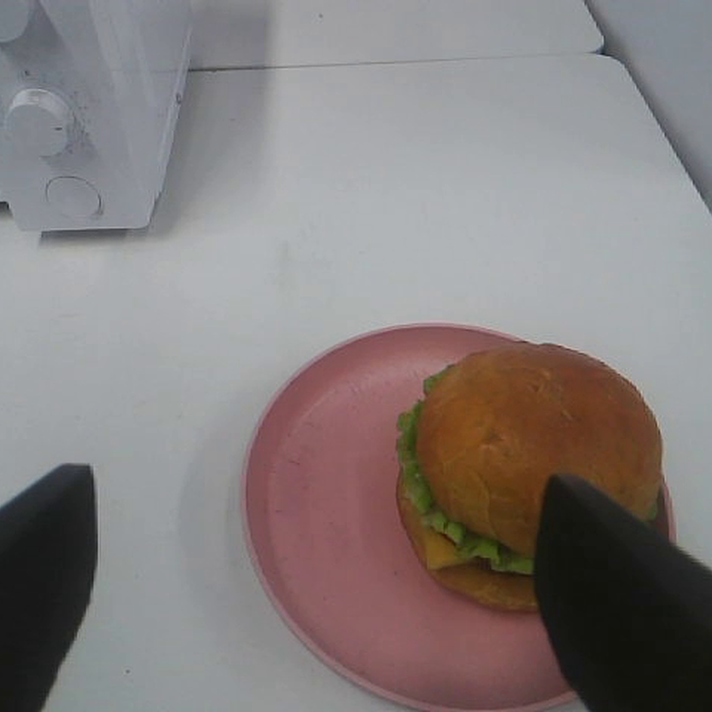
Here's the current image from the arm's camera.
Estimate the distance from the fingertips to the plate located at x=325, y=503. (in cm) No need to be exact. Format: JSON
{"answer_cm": 26}
